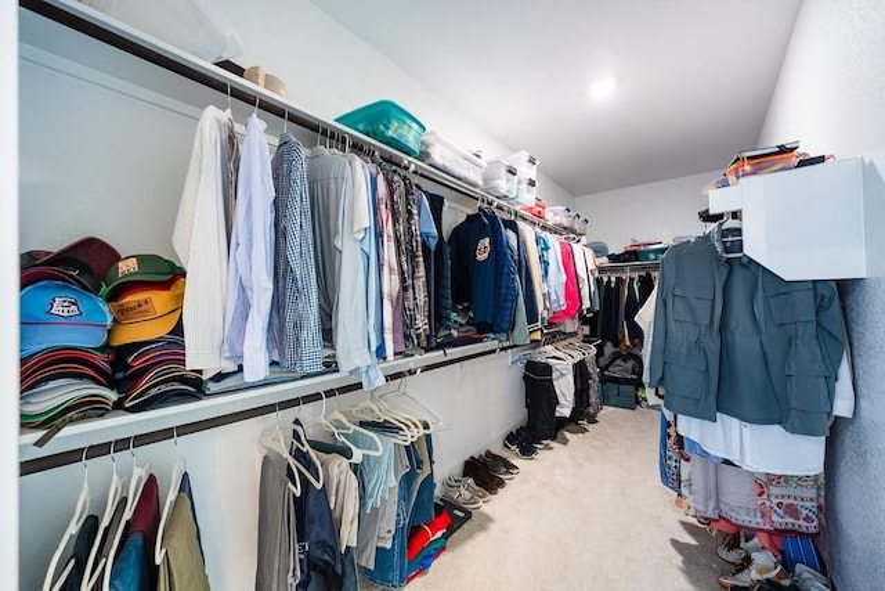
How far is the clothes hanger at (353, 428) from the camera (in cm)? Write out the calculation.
Edges: (322, 392), (377, 456)
Physical size parallel to the image plane ≈ 36.6 cm
Size in the image = √((377 − 322)² + (456 − 392)²) = 84 px
Focal length ≈ 330 px
Distance from the camera = focal length × physical size / size in the image = 330 × 36.6 / 84 = 143.8 cm
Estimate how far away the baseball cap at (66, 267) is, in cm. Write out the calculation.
Edges: (21, 255), (118, 262)
Physical size parallel to the image plane ≈ 25.5 cm
Size in the image = √((118 − 21)² + (262 − 255)²) = 97 px
Distance from the camera = focal length × physical size / size in the image = 330 × 25.5 / 97 = 86.8 cm
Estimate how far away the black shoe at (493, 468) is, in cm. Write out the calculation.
Edges: (478, 455), (512, 478)
Physical size parallel to the image plane ≈ 30.5 cm
Size in the image = √((512 − 478)² + (478 − 455)²) = 41 px
Distance from the camera = focal length × physical size / size in the image = 330 × 30.5 / 41 = 245.5 cm
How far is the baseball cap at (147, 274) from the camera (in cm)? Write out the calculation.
Edges: (101, 295), (181, 267)
Physical size parallel to the image plane ≈ 23.1 cm
Size in the image = √((181 − 101)² + (295 − 267)²) = 85 px
Distance from the camera = focal length × physical size / size in the image = 330 × 23.1 / 85 = 89.7 cm
